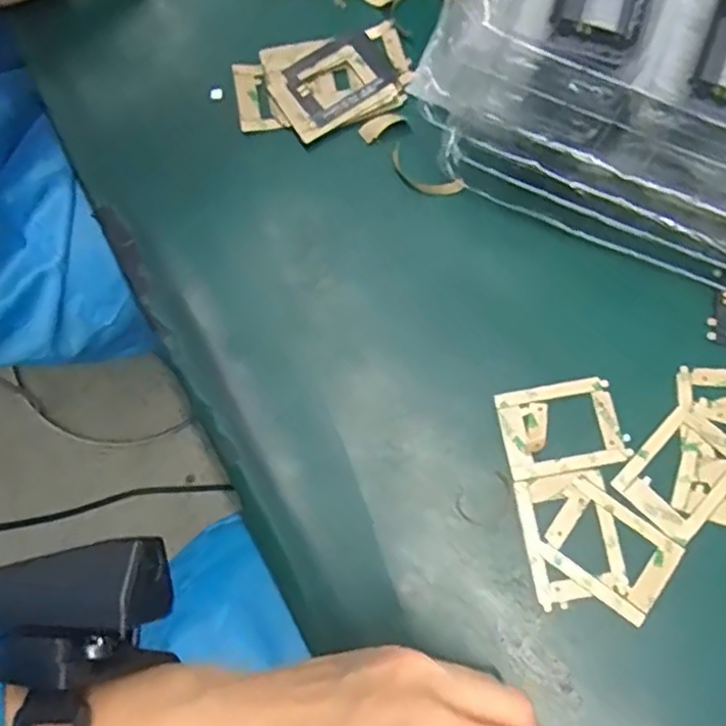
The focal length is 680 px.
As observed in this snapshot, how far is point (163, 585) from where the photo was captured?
24.6 centimetres

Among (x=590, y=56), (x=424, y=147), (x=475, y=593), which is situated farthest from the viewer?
(x=424, y=147)

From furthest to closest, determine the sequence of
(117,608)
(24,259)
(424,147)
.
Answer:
(24,259) > (424,147) > (117,608)

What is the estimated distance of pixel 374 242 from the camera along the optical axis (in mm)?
335

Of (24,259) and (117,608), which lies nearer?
(117,608)

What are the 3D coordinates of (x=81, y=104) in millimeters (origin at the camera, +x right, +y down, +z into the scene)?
(-159, -146, 384)

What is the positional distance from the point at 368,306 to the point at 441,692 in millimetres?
170

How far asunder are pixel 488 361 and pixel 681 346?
90mm

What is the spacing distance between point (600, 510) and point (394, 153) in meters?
0.198

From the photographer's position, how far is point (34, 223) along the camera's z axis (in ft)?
1.682

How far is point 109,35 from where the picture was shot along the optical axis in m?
0.386

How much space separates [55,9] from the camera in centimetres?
37.8

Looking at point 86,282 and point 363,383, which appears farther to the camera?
point 86,282

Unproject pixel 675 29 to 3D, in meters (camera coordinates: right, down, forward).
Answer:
(0.124, -0.132, 0.268)

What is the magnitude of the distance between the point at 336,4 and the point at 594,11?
0.506 feet

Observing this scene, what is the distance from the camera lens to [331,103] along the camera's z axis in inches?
13.74

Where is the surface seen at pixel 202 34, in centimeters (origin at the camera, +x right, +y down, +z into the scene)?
(-8.9, -18.3, 37.8)

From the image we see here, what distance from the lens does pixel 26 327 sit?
545mm

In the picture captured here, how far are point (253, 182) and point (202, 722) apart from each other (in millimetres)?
247

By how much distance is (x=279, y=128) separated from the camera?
35.4 cm

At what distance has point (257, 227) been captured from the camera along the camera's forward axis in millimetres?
345

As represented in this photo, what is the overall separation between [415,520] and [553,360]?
0.098m

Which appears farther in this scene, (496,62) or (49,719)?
(496,62)
